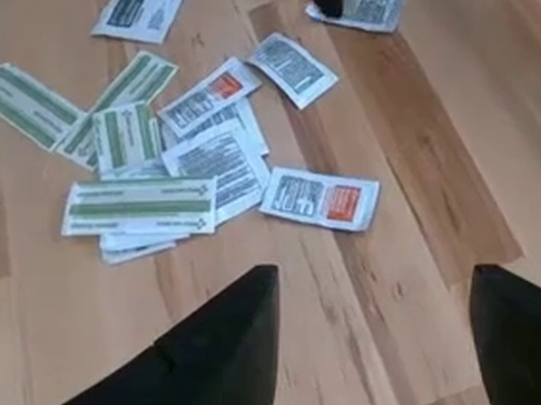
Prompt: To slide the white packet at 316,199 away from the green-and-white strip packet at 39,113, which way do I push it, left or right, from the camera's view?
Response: right

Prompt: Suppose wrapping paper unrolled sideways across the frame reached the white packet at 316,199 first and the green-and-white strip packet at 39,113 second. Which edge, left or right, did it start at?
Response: right

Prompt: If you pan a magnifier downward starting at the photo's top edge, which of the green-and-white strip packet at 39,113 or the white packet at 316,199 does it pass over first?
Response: the green-and-white strip packet

